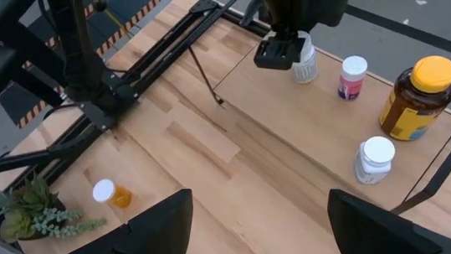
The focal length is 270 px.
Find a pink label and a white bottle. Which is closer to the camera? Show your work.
Pink label: at (349, 87), depth ≈ 46.2 cm
White bottle: at (375, 155), depth ≈ 36.4 cm
Compare the depths: 36.4 < 46.2
Answer: white bottle
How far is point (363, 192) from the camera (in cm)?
43.1
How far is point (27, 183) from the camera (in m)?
0.531
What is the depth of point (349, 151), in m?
0.463
